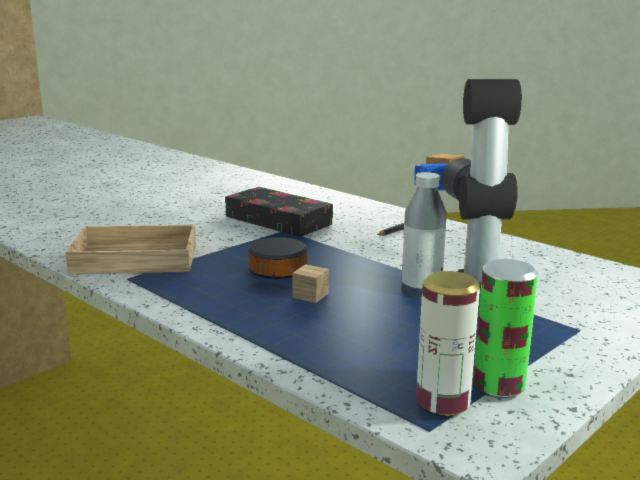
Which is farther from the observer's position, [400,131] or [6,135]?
[400,131]

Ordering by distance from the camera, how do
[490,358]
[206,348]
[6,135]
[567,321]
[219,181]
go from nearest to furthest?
[490,358], [206,348], [567,321], [219,181], [6,135]

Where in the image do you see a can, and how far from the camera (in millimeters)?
(276, 257), 1045 millimeters

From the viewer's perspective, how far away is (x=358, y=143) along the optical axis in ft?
13.165

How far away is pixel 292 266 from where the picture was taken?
1.054 meters

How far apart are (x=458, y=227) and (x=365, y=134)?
276.9 centimetres

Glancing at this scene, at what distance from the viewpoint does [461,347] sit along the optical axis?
2.304ft

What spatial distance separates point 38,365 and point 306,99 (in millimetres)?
2019

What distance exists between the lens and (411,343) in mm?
875

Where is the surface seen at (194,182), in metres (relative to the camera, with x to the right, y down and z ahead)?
(-0.259, -0.119, 1.553)

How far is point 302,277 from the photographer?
0.979 m

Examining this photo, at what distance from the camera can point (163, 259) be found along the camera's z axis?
1.073 meters

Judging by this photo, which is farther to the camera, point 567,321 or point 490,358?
point 567,321

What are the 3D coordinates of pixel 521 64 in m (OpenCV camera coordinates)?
(1.062, -0.925, 3.968)

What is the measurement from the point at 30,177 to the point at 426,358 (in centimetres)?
114.7

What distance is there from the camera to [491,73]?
13.012 ft

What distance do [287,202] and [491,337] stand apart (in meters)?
0.604

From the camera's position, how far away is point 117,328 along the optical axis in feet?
9.192
